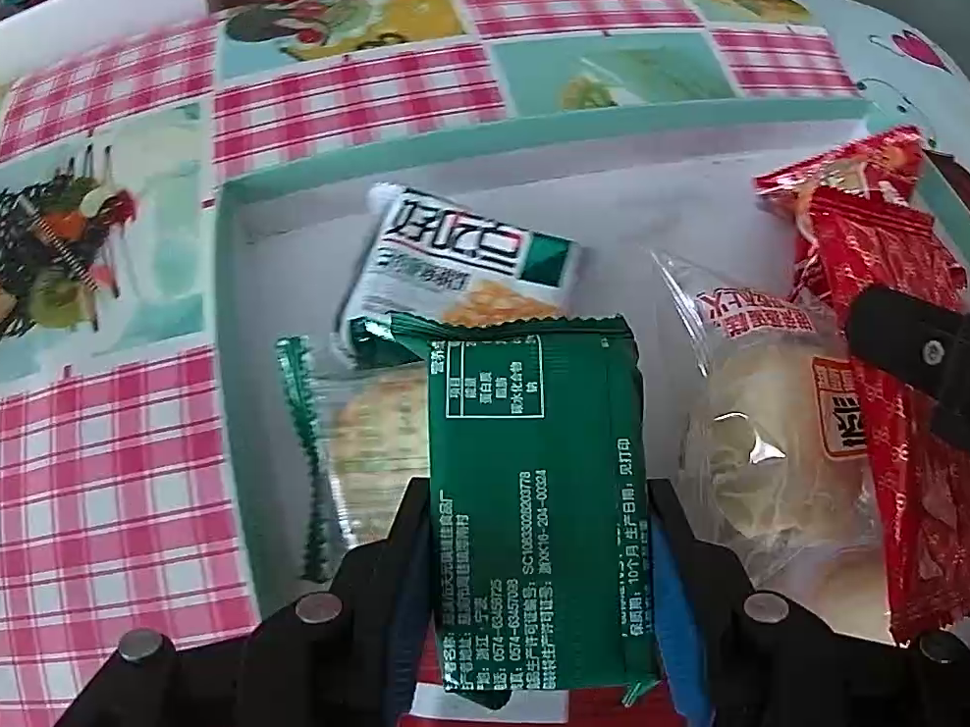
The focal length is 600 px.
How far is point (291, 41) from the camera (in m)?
0.238
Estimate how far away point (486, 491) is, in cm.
10.4
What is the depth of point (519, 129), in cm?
20.5
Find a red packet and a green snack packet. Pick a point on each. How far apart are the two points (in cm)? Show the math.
Red packet: at (943, 506), depth ≈ 11.6 cm
Green snack packet: at (534, 409), depth ≈ 11.1 cm
Gap across the image ≈ 10.1 cm
Depth gap = 11.6 − 11.1 = 0.5 cm
Total distance = √(gap across the image² + depth gap²) = √(10.1² + 0.5²) = 10.1 cm
